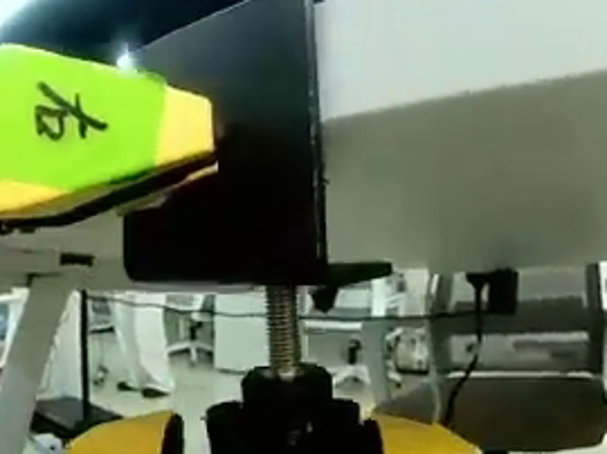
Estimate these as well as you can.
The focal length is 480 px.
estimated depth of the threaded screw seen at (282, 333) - 4.1 inches.
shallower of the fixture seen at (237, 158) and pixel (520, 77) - Pixel (520, 77).
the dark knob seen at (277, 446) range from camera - 3.8 inches.
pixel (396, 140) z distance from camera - 3.3 inches.
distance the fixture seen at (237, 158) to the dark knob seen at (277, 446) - 2.5 inches.
